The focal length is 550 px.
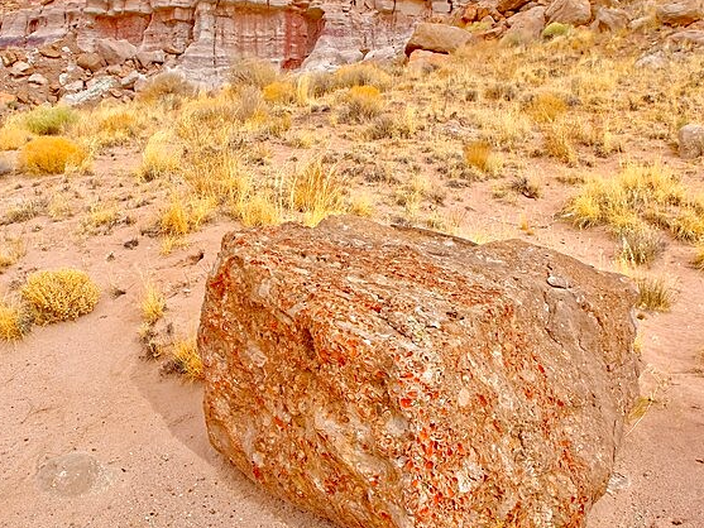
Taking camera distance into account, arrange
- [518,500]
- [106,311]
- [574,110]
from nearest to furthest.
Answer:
[518,500], [106,311], [574,110]

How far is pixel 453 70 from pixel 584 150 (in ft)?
20.5

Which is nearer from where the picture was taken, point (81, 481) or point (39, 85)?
point (81, 481)

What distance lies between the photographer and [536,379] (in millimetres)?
2320

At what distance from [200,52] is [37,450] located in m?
22.4

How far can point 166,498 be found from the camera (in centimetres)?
248

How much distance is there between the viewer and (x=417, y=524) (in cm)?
191

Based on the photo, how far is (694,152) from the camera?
8067 millimetres

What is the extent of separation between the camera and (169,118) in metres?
10.3

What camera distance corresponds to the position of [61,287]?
13.1 ft

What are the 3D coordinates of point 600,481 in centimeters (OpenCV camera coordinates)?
(99, 88, 242)

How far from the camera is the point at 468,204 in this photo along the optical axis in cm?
631

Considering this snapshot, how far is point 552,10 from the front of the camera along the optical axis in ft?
57.4

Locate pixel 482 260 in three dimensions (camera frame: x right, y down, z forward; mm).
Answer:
(621, -20, 2828)

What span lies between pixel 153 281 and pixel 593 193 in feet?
15.9

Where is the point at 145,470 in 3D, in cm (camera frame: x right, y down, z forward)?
(-104, 104, 265)

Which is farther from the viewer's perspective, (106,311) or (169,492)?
(106,311)

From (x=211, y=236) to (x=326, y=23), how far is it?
20692 mm

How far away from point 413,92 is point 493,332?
10326 mm

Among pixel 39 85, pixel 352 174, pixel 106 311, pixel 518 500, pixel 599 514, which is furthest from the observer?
pixel 39 85

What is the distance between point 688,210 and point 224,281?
17.5 ft

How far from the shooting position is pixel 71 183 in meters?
6.61

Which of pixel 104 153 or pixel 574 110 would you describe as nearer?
pixel 104 153
